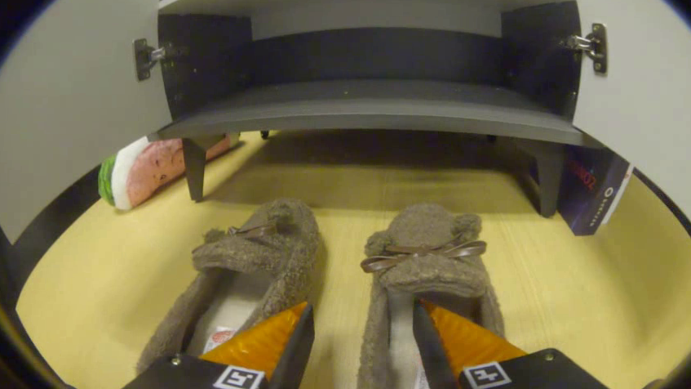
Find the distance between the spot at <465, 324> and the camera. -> Roughly 0.105 m.
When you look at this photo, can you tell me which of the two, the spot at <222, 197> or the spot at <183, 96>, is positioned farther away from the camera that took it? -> The spot at <222, 197>.
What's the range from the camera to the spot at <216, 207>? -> Roughly 0.363 m.
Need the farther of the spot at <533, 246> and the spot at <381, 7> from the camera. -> The spot at <381, 7>.
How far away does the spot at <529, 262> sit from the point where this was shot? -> Roughly 0.223 m.
